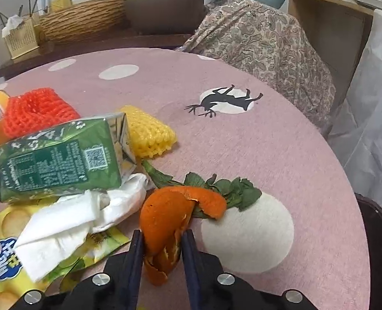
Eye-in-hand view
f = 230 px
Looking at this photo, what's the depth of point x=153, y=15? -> about 553 millimeters
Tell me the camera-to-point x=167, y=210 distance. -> about 118 millimeters
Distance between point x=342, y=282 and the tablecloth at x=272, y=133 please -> about 165 millimeters
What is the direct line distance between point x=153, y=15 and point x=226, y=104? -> about 456 millimeters
